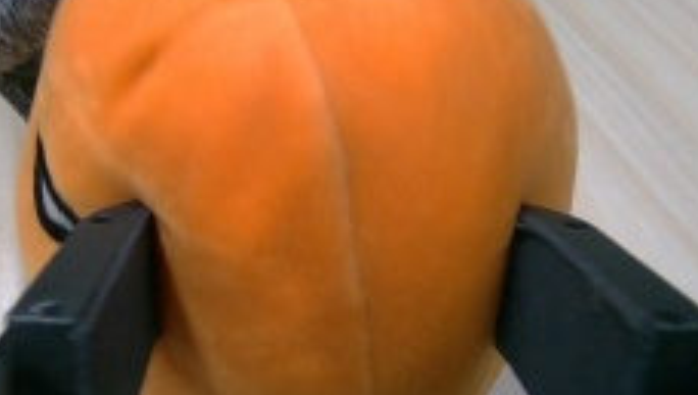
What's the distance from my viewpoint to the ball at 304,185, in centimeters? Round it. 8 centimeters.
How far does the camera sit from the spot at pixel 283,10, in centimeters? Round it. 8 centimeters.
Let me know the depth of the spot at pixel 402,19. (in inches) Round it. 3 inches.
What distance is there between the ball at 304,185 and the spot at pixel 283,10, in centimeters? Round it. 2 centimeters.
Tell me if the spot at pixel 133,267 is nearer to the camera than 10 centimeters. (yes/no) Yes.
